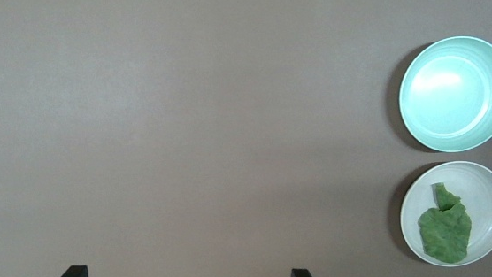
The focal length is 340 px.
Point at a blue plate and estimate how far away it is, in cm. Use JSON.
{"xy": [445, 90], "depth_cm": 60.5}
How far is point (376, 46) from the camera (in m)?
0.603
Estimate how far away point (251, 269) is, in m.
0.652
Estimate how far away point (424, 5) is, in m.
0.595
